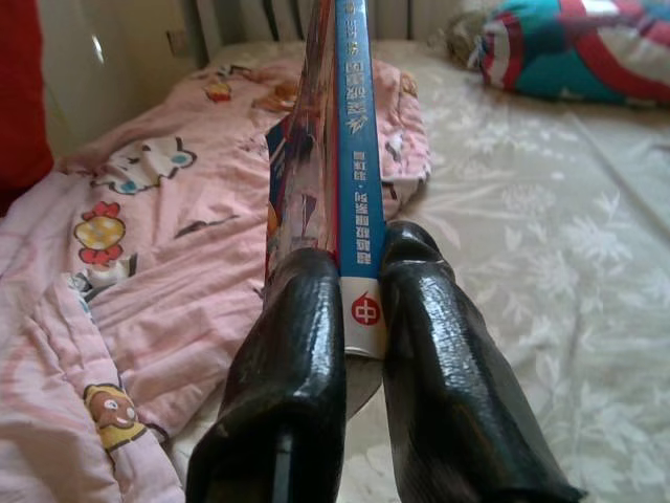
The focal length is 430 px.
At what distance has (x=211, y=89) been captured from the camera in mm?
996

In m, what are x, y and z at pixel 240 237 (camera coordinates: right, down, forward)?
(-0.123, -0.014, 0.570)

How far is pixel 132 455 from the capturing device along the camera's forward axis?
1.124ft

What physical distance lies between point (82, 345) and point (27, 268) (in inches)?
7.61

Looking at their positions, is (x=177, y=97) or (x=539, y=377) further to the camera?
(x=177, y=97)

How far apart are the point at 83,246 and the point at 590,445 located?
0.654m

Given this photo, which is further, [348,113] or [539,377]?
[539,377]

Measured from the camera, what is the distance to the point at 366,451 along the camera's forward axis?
1.267 feet

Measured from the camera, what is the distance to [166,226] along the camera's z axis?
2.044ft

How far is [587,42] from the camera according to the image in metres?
0.848

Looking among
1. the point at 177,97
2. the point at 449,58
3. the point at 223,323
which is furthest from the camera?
the point at 449,58

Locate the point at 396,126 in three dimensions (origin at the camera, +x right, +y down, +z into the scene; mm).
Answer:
(131, -244, 840)

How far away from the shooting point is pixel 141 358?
43.6 centimetres

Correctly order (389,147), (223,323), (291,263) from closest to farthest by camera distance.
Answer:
1. (291,263)
2. (223,323)
3. (389,147)

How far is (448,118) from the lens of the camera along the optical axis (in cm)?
89.9

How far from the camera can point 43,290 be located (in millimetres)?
518

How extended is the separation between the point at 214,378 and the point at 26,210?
0.448 m

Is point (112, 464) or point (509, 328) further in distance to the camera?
point (509, 328)

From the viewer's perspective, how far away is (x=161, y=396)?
15.94 inches

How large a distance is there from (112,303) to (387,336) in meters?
0.506

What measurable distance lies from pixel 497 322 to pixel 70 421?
44.4cm

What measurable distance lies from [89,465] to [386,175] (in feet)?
1.774

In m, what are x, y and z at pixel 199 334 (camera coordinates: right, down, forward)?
(-0.140, 0.092, 0.444)
